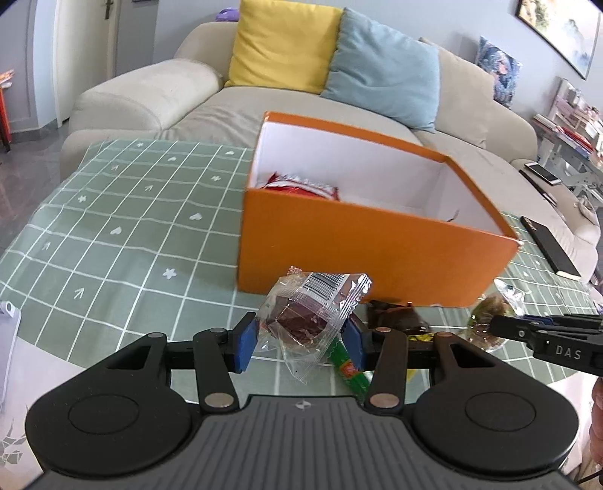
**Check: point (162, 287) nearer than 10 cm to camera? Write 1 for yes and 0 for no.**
0

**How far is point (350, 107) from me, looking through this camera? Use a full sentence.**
As far as I can tell, point (350, 107) is 87.1 cm from the camera.

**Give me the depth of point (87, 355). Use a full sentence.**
The distance from the camera to point (87, 355) is 18.0 cm.

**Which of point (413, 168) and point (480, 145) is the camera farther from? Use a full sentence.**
Of point (413, 168) and point (480, 145), the one farther from the camera is point (480, 145).

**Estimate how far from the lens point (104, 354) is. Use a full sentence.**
The distance from the camera to point (104, 354) is 18.7 cm.

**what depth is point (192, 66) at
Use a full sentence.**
Point (192, 66) lies at roughly 81.6 cm from the camera.

